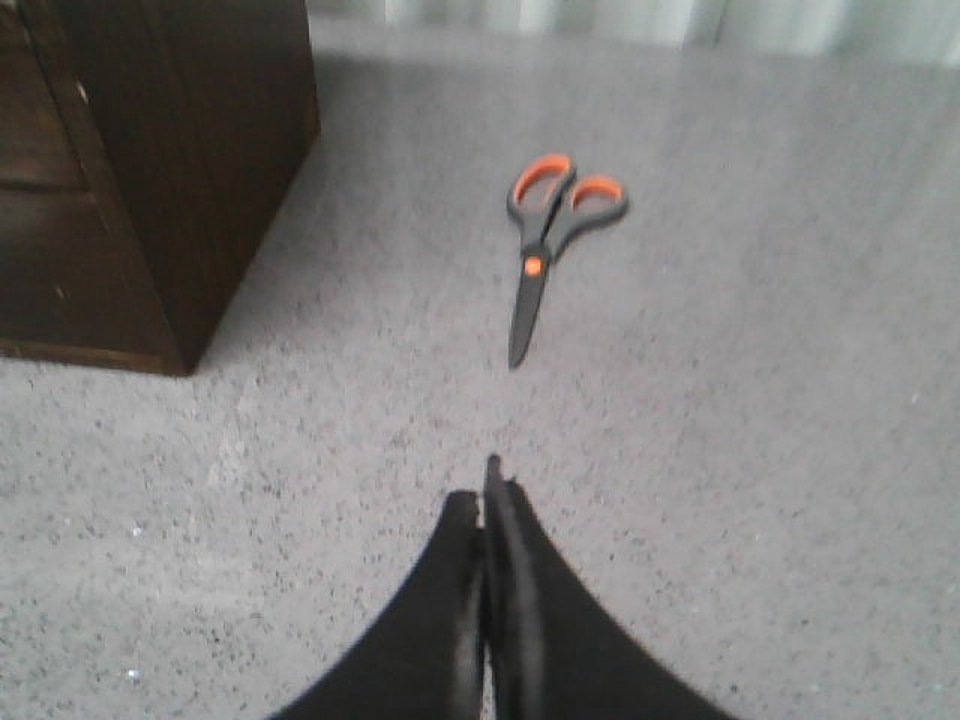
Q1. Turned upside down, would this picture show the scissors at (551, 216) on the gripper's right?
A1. no

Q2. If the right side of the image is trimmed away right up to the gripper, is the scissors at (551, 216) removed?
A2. yes

